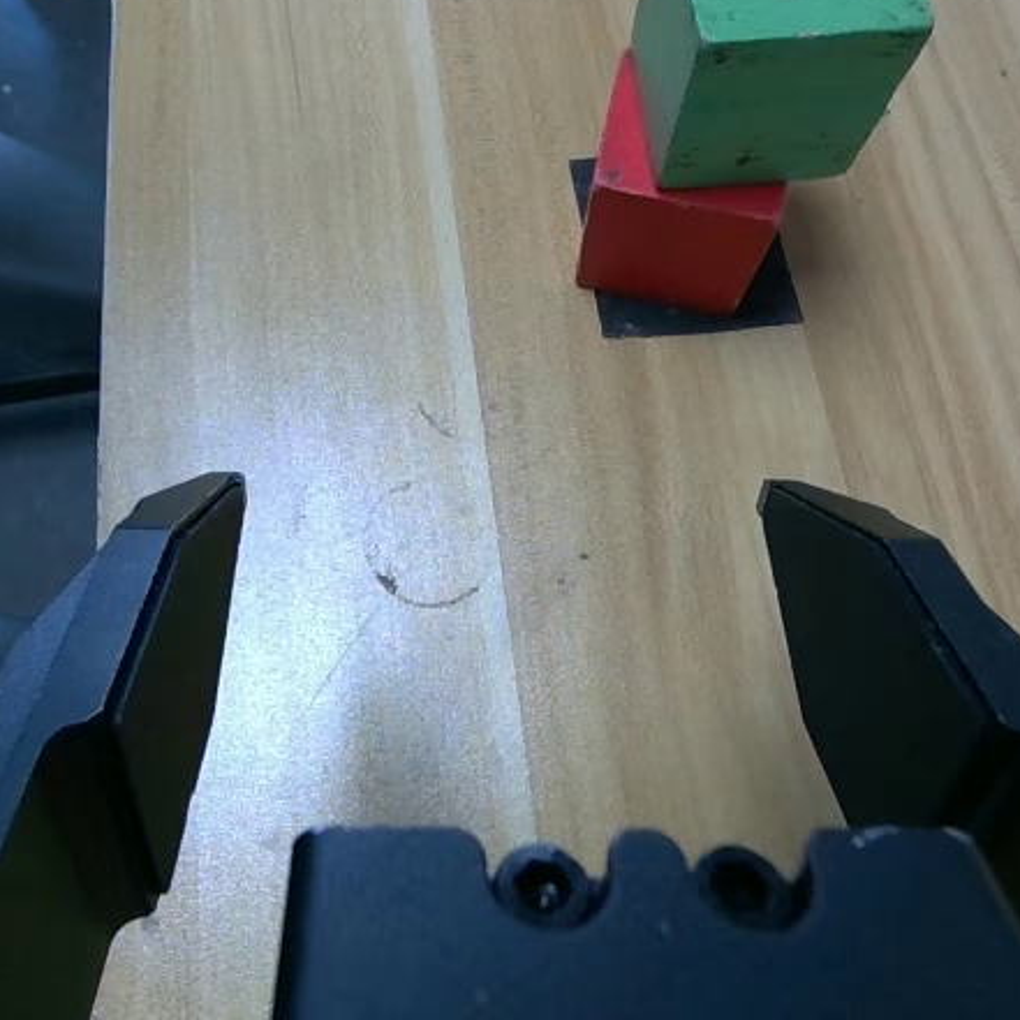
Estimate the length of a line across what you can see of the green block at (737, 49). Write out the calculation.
Real size ≈ 5.8 cm
Edge pixels: (632, 49), (919, 49)
Size in pixels = 919 − 632 = 287 px
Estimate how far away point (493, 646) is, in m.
0.199
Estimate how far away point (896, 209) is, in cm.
23.5
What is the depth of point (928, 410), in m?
0.214
